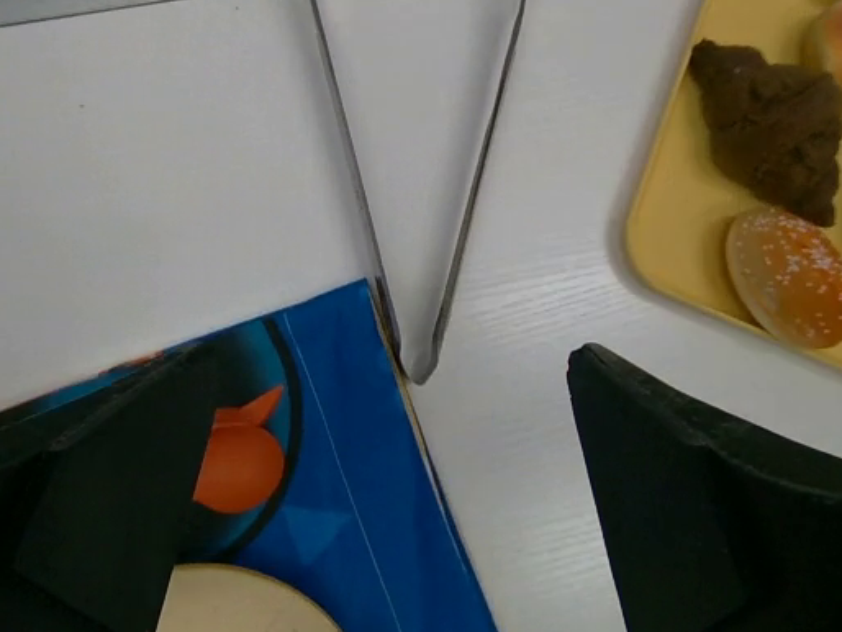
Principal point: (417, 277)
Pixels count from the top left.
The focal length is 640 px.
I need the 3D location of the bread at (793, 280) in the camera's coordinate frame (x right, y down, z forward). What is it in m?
[0.193, 0.002, 0.327]

